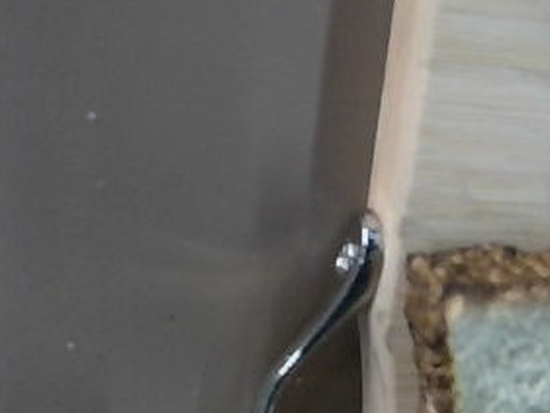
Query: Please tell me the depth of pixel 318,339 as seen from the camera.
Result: 16.0 cm.
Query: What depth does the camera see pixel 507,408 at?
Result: 15.0 cm.
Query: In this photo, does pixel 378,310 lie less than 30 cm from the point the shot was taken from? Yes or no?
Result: Yes.
